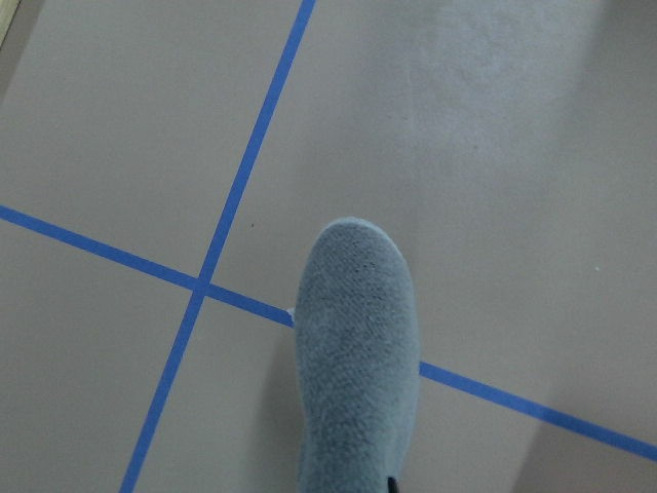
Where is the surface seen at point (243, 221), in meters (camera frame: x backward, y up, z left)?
(-0.376, 0.019, 0.068)

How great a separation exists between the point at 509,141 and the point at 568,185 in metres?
0.05

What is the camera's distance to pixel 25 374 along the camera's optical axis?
387 mm

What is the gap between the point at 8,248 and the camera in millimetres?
393

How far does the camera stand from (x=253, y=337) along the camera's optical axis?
371mm

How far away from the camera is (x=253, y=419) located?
1.208ft

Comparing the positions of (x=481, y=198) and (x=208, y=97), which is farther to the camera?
(x=208, y=97)

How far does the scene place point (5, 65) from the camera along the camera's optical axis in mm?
401

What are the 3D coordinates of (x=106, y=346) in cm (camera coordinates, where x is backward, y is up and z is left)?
(-38.1, -8.2, 18.0)

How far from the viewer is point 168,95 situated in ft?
1.27

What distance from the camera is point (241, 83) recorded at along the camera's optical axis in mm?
382

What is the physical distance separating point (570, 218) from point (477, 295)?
3.52 inches

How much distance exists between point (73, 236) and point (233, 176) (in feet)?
0.46

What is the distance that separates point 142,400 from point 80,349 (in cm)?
6.5

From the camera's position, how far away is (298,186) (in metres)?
0.37

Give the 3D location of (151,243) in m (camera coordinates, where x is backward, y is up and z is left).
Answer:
(-0.382, 0.001, 0.143)

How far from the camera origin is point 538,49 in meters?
0.36

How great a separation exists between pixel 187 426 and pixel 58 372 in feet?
0.38

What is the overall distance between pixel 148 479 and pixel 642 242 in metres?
0.42

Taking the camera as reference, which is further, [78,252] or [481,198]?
[78,252]
